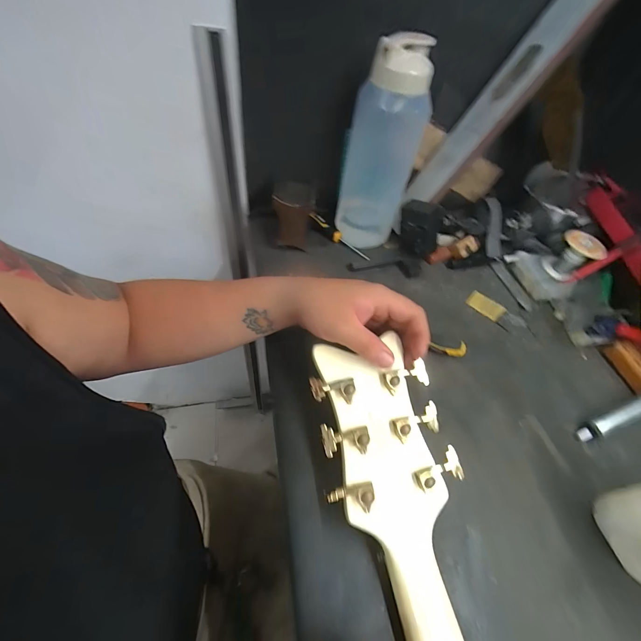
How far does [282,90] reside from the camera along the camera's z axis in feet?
1.240

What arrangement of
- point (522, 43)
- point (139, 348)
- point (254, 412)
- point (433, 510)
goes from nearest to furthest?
point (433, 510) → point (139, 348) → point (522, 43) → point (254, 412)

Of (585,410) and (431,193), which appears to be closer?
(585,410)

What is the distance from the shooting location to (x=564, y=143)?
1.513 ft

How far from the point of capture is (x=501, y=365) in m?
0.419

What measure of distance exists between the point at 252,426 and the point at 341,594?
2.820 feet

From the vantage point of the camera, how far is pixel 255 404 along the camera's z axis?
1084mm

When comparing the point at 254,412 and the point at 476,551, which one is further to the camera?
the point at 254,412

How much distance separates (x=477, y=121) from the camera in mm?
448

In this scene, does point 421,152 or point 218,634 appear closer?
point 218,634

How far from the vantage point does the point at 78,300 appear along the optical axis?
0.928 ft

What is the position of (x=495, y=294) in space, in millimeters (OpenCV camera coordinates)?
(277, -41, 499)

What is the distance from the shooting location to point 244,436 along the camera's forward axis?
1.087 meters

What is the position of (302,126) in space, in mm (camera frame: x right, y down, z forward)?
(-27, -288, 466)

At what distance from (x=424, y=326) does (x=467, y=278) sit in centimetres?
25.5

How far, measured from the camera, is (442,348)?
406mm

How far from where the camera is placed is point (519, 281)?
521 millimetres

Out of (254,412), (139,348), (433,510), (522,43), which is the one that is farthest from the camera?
(254,412)

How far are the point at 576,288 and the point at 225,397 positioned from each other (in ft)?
3.240

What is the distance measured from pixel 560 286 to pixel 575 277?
2.2cm

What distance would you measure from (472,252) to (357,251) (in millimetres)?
192

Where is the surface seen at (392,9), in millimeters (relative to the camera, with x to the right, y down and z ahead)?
(74, -322, 325)

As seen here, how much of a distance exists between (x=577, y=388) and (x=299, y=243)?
43.1 centimetres
